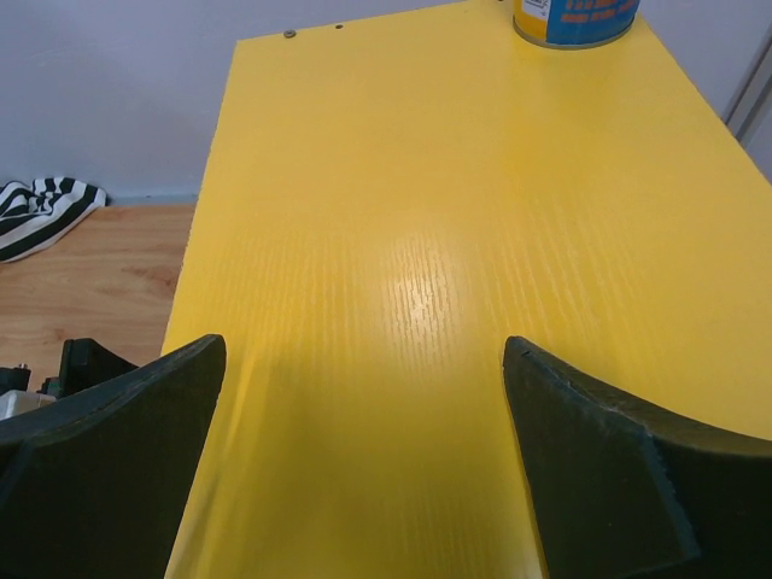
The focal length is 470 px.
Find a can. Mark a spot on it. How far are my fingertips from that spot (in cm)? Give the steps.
Where the fingertips would meet: pixel (362, 348), depth ≈ 14.9 cm
Can: pixel (548, 23), depth ≈ 24.0 cm
Forward = object depth - fingertip depth = 24.0 - 14.9 = 9.1 cm
Right of the fingertips ≈ 9.2 cm
Down from the fingertips ≈ -15.6 cm
Distance = sqrt(forward^2 + right^2 + down^2) = sqrt(9.1^2 + 9.2^2 + (-15.6)^2) = 20.3 cm
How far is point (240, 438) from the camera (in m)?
0.147
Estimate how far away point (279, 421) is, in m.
0.148
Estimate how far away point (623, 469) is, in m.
0.077
